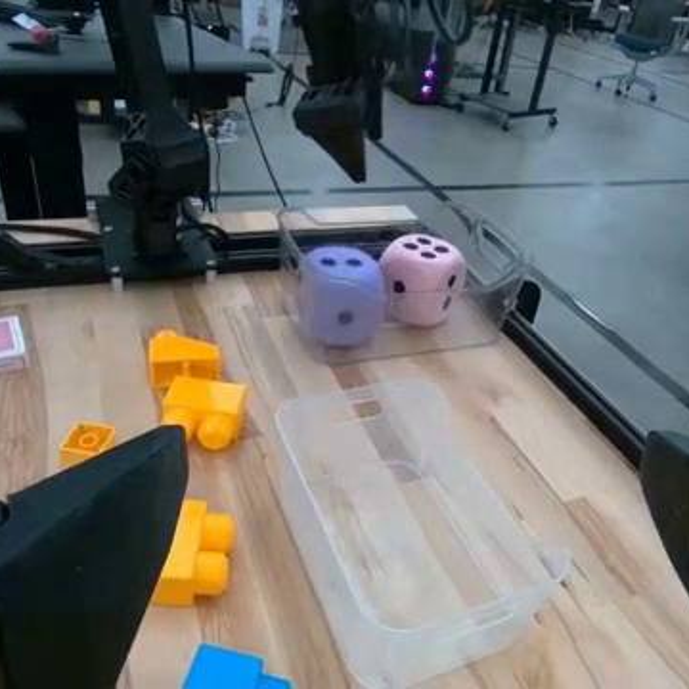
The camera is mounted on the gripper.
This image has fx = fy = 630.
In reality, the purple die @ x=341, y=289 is 92 mm wide.
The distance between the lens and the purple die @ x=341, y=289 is 626 mm.
